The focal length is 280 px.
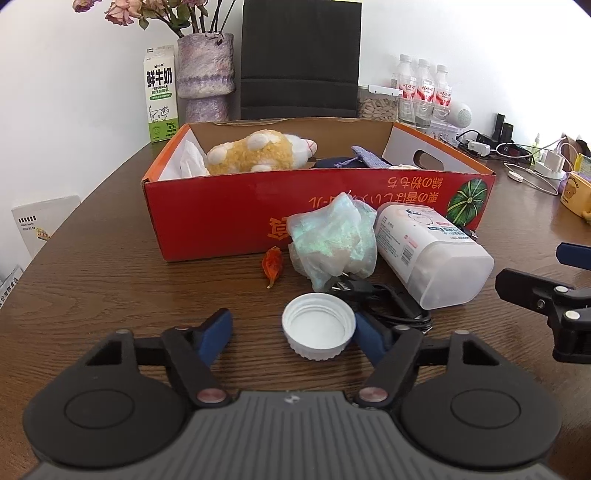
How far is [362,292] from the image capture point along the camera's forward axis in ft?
0.537

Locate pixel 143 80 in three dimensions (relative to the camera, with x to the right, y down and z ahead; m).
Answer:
(-0.384, -0.427, 0.536)

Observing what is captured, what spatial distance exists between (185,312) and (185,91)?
1.668 ft

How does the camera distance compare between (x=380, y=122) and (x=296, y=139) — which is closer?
(x=296, y=139)

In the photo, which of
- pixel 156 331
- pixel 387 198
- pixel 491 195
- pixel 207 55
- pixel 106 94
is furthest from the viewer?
pixel 106 94

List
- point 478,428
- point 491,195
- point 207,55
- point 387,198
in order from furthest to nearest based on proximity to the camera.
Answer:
point 207,55
point 491,195
point 387,198
point 478,428

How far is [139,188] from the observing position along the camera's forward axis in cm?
33.3

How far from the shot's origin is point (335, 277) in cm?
16.5

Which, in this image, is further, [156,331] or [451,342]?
[156,331]

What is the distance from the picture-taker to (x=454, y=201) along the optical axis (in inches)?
9.03

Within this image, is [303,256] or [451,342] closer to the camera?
[451,342]

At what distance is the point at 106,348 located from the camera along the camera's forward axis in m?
0.076

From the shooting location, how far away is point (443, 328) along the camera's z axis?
161 mm

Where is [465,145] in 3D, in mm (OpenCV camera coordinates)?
(489, -289, 633)

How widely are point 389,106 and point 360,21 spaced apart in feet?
0.696

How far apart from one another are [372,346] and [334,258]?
0.060 metres

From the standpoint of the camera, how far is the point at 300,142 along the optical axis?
311 millimetres

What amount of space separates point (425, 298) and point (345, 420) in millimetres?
127

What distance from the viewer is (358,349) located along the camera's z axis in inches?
5.87

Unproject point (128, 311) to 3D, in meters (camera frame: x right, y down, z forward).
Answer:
(-0.116, 0.045, 0.166)

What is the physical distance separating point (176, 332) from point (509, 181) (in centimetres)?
64.4

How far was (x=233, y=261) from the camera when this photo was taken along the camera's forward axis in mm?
213

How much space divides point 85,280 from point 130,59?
2.116 feet
